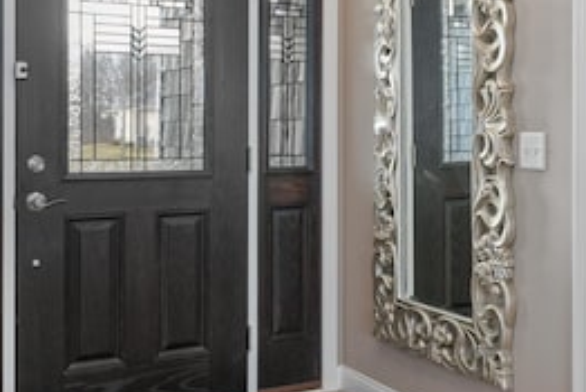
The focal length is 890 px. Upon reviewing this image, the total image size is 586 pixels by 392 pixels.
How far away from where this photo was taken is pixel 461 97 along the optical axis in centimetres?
320

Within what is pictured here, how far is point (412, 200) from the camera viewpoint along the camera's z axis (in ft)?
11.8

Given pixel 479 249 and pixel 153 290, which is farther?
pixel 153 290

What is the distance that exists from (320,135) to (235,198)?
1.62 feet

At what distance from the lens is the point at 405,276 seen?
3646mm

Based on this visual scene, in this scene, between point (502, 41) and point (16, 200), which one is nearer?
point (502, 41)

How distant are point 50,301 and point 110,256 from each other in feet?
0.92

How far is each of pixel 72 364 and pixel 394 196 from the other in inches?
56.9

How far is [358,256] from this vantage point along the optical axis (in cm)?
402

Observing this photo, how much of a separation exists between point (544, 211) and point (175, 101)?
1.71 metres

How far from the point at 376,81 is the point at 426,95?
1.29ft

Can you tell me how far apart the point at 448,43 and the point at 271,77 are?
965 millimetres

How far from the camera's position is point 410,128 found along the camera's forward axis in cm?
357

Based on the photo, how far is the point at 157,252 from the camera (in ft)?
12.6

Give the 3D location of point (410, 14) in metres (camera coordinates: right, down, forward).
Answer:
(0.48, -0.73, 3.54)

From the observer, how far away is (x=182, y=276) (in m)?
3.88

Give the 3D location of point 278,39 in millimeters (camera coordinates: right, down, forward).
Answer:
(-59, -702, 4000)

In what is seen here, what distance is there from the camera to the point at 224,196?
12.9 feet

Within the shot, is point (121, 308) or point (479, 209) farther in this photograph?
point (121, 308)

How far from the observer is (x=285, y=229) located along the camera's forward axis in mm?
4057

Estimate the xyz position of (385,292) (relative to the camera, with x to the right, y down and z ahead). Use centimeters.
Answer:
(39, 40, 374)
